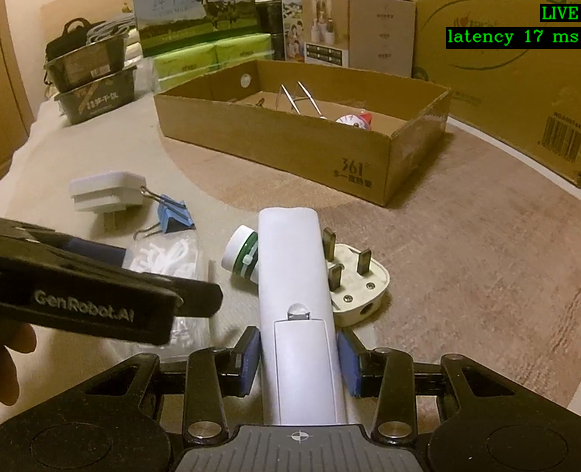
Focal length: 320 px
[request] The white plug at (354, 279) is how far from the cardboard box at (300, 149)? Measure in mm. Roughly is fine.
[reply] About 150 mm
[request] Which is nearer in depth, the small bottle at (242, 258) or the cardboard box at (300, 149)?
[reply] The small bottle
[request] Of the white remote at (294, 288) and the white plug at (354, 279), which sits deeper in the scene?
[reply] The white plug
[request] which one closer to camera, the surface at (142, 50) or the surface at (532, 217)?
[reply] The surface at (532, 217)
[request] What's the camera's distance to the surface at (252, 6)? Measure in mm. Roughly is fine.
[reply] About 619 mm
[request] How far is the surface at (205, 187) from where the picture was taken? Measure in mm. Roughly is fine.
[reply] About 318 mm
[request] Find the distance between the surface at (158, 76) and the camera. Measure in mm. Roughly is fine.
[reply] About 568 mm
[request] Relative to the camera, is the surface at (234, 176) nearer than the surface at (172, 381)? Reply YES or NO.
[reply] NO
